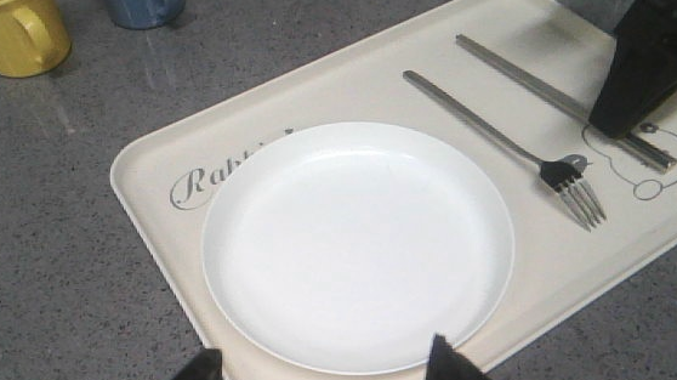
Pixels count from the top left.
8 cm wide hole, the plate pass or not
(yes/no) no
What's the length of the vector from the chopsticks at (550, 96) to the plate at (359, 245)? 19.2 cm
